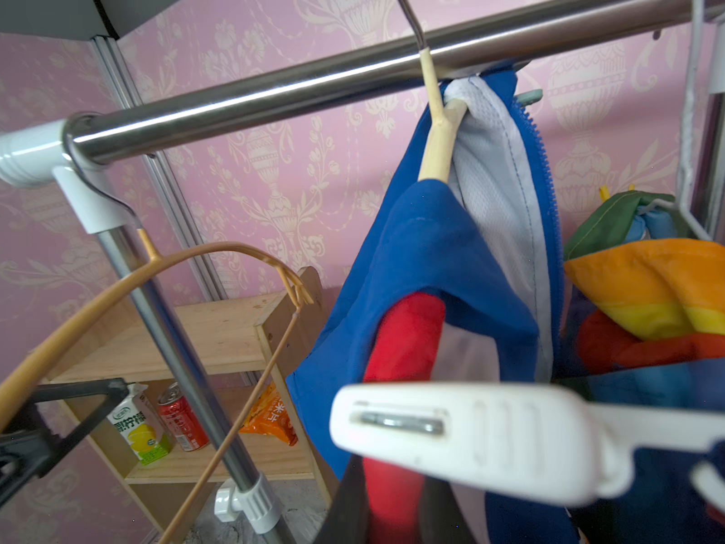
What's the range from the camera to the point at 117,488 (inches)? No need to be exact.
Approximately 29 in.
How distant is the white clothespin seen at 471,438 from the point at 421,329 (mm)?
Approximately 29 mm.
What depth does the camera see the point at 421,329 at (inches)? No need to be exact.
Approximately 3 in.
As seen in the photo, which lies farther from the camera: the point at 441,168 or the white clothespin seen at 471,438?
The point at 441,168.
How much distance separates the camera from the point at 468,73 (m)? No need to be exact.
Approximately 0.17 m.
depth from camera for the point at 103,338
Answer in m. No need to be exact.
Approximately 0.60 m.
